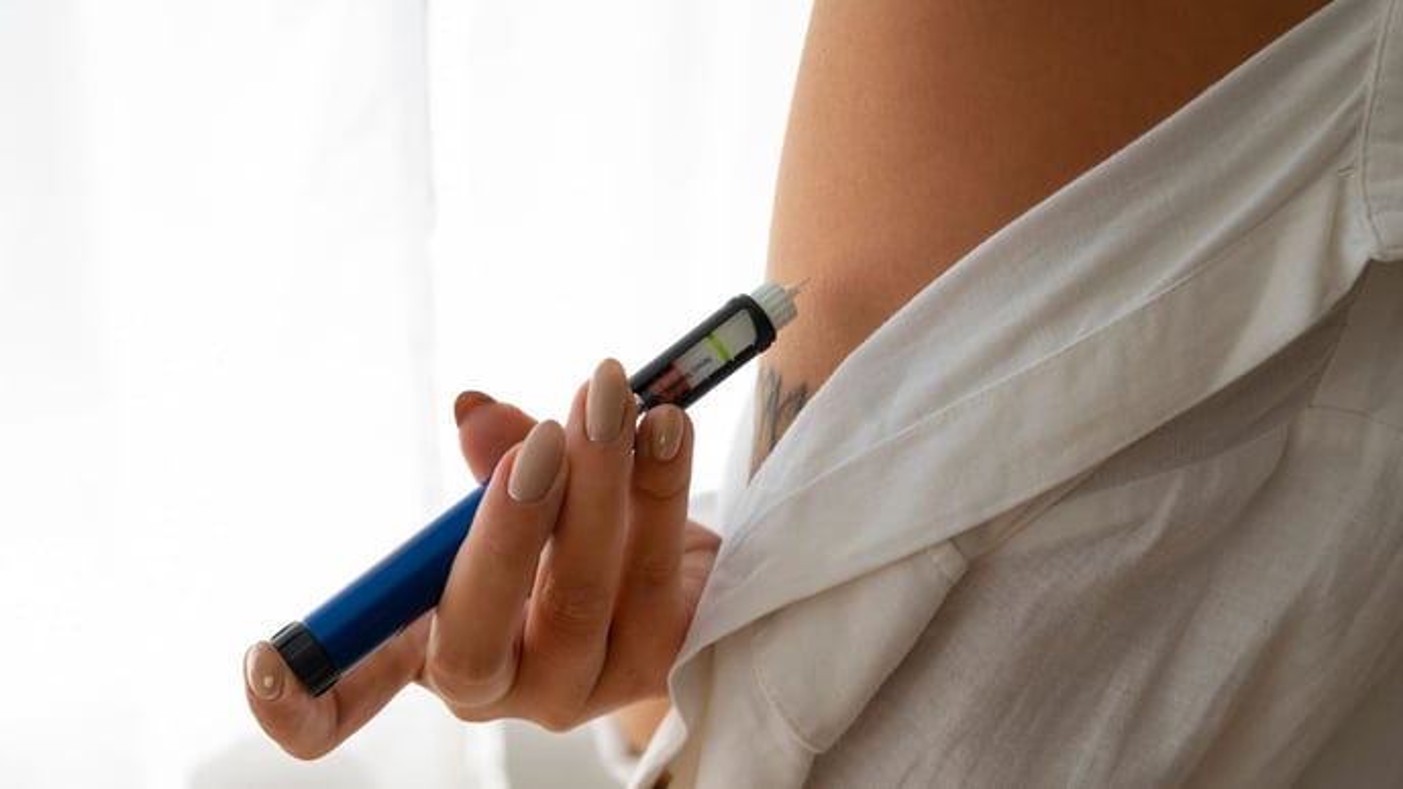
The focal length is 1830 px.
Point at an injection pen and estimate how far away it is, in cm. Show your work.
Location: (443, 535)
Endpoints: (288, 665), (794, 290)
Size in pixels = √((794 - 288)² + (665 - 290)²) = 630 px
Real size ≈ 16.0 cm
Depth = focal length · real size / size in pixels = 1830 · 16.0 / 630 = 46.5 cm
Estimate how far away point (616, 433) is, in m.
0.451
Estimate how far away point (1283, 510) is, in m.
0.465
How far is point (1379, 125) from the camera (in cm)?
46.1
